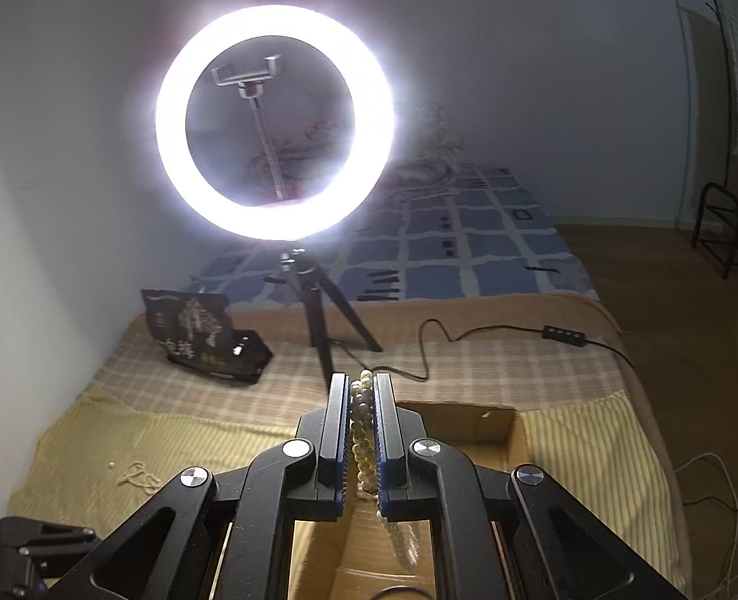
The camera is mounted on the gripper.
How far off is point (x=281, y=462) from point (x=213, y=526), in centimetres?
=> The direct distance between point (x=213, y=526) and point (x=281, y=462) works out to 2.5 cm.
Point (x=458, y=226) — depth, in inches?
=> Relative to the camera, point (x=458, y=226) sits at a depth of 33.3 in.
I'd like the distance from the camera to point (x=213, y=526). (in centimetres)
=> In camera coordinates, point (x=213, y=526) has a depth of 5.9 cm.
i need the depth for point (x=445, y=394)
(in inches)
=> Point (x=445, y=394) appears at a camera distance of 15.8 in.
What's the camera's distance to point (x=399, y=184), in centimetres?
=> Along the camera's viewing axis, point (x=399, y=184) is 105.0 cm out.
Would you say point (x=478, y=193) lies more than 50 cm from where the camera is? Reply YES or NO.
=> YES
